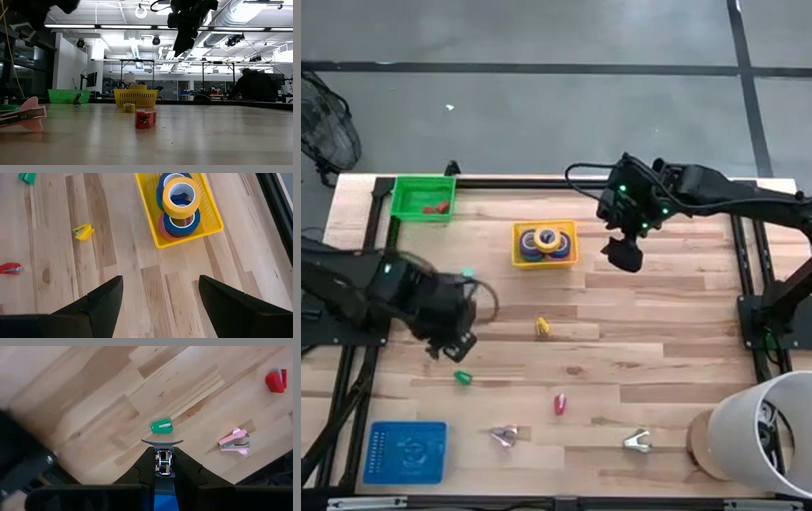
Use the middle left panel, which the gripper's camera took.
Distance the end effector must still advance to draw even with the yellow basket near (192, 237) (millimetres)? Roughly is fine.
Roughly 135 mm ahead of the tips.

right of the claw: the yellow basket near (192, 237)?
Yes.

